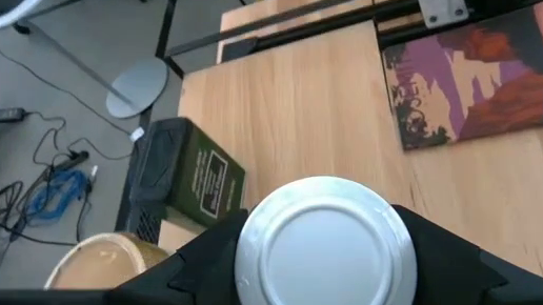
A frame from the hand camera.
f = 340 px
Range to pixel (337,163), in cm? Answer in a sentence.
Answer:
The distance from the camera to pixel (337,163) is 25.0 centimetres.
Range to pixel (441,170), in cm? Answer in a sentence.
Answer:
The distance from the camera to pixel (441,170) is 35.9 centimetres.
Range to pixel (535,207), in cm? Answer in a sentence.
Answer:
The distance from the camera to pixel (535,207) is 31.0 centimetres.
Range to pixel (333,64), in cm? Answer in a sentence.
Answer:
The distance from the camera to pixel (333,64) is 29.4 centimetres.
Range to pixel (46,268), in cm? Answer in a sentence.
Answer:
The distance from the camera to pixel (46,268) is 154.6 centimetres.
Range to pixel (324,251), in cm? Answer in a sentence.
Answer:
The distance from the camera to pixel (324,251) is 8.0 centimetres.
